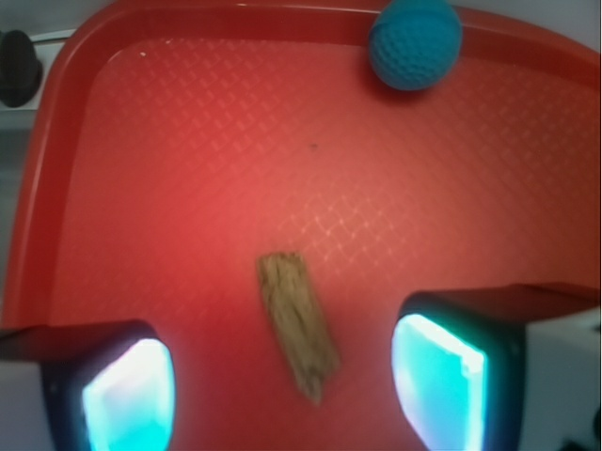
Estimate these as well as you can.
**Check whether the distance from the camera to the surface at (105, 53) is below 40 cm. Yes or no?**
Yes

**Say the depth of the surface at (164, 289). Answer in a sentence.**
It's 14.6 cm away.

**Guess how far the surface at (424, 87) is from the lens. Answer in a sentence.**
It's 13.8 cm away.

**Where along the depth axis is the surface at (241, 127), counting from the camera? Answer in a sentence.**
Its depth is about 15.3 cm.

